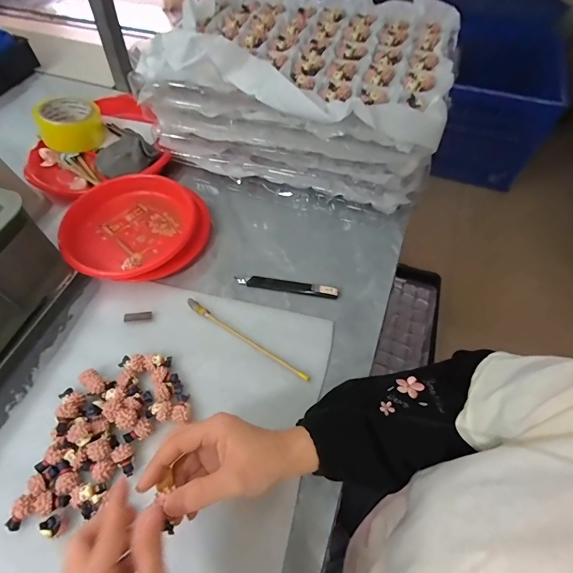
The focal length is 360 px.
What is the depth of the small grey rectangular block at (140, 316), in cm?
44.9
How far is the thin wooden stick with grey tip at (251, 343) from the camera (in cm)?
43.0
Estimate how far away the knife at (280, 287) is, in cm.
47.1
